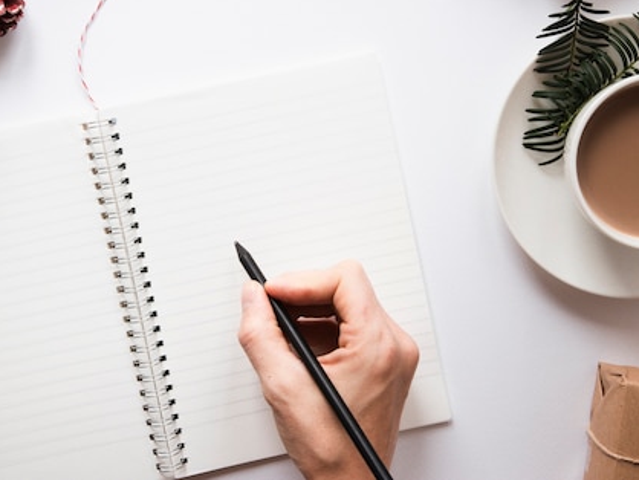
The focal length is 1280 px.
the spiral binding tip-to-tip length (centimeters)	19.5
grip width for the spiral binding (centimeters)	1.5
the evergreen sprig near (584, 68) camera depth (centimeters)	65.6
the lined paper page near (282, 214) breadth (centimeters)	15.1
